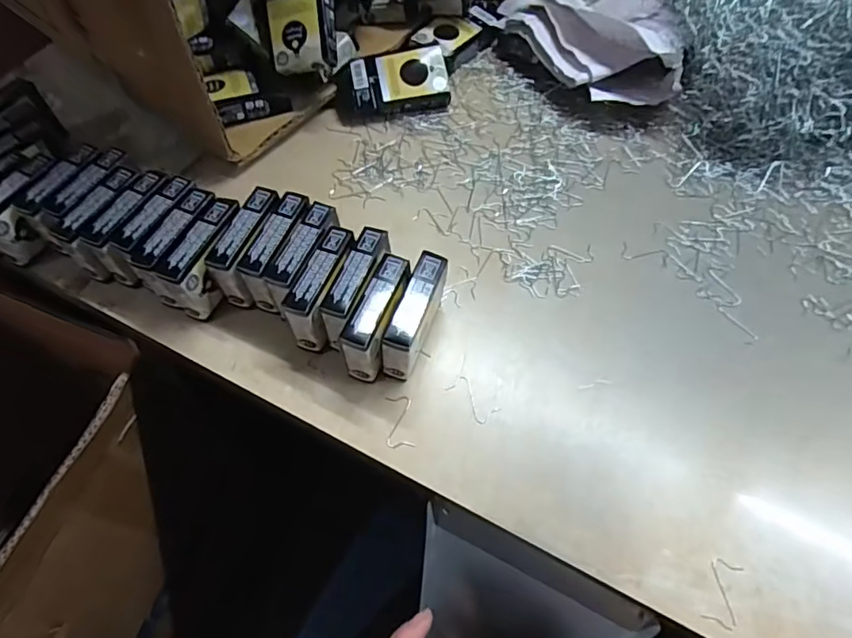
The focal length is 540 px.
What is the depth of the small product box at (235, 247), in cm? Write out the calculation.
Edges: (258, 186), (232, 304)
Physical size ≈ 8.8 cm
Size in the image = √((258 − 232)² + (304 − 186)²) = 121 px
Depth = focal length × physical size ÷ size in the image = 540 × 8.8 ÷ 121 = 39.3 cm
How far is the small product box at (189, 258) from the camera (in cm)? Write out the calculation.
Edges: (218, 197), (198, 320)
Physical size ≈ 9.2 cm
Size in the image = √((218 − 198)² + (320 − 197)²) = 125 px
Depth = focal length × physical size ÷ size in the image = 540 × 9.2 ÷ 125 = 39.7 cm
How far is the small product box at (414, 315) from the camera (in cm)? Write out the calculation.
Edges: (437, 254), (388, 376)
Physical size ≈ 9.0 cm
Size in the image = √((437 − 388)² + (376 − 254)²) = 131 px
Depth = focal length × physical size ÷ size in the image = 540 × 9.0 ÷ 131 = 37.1 cm
